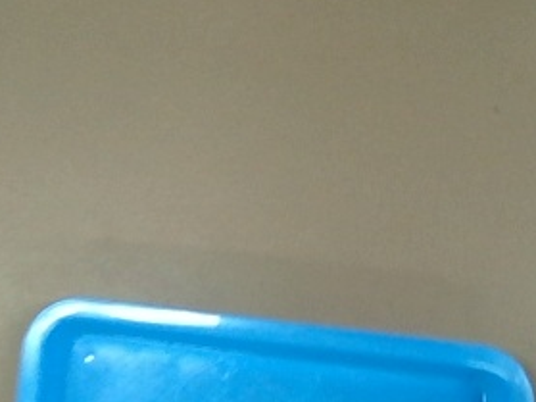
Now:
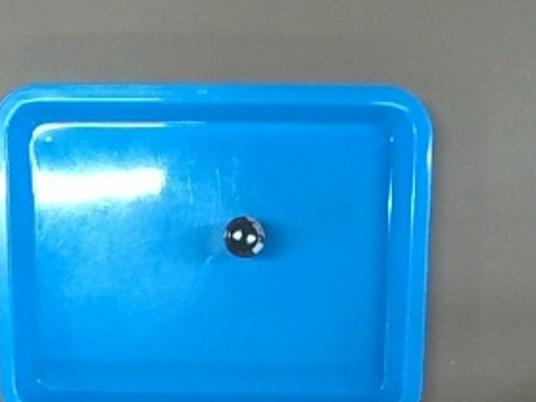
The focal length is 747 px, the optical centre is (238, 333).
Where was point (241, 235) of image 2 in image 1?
out of view
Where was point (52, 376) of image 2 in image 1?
out of view
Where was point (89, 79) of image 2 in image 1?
[143, 292]
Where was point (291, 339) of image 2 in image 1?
out of view
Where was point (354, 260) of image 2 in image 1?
out of view
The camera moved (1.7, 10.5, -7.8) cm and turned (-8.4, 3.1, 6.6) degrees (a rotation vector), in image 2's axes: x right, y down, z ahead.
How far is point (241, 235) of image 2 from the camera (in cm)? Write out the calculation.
Match in image 1: out of view, so can't triangulate
Estimated depth ≈ 54.5 cm
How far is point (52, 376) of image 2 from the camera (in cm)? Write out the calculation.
Match in image 1: out of view, so can't triangulate
Estimated depth ≈ 61.7 cm
